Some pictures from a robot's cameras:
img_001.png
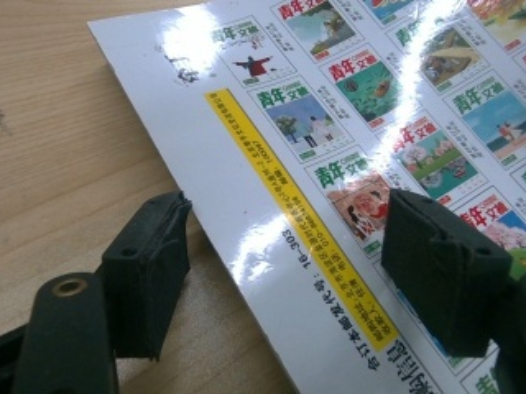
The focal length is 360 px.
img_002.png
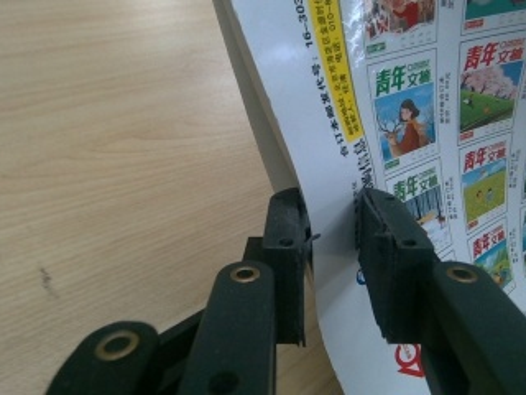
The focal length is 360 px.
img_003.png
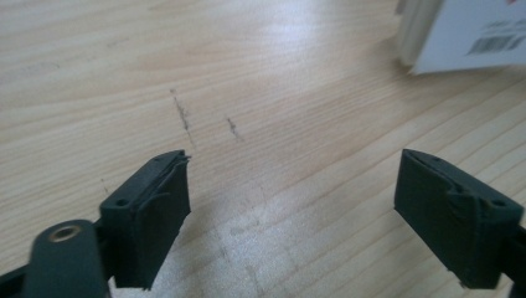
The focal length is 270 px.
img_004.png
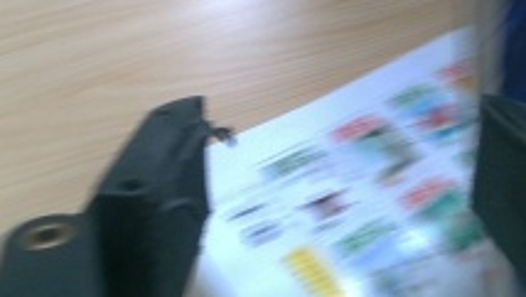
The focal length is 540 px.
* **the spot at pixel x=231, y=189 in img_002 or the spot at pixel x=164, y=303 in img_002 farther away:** The spot at pixel x=231, y=189 in img_002.
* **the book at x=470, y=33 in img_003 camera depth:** 13.4 cm.
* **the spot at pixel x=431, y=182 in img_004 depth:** 19.7 cm.
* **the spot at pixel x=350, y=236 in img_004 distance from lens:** 17.7 cm.
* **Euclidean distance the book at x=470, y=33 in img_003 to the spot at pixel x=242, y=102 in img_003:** 12.1 cm.
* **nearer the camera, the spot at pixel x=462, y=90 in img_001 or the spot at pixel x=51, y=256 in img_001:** The spot at pixel x=51, y=256 in img_001.
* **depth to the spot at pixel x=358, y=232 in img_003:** 11.1 cm.
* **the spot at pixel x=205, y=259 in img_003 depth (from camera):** 10.5 cm.
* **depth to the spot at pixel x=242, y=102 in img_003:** 14.6 cm.
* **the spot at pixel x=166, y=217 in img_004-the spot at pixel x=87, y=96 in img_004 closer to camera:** The spot at pixel x=166, y=217 in img_004.
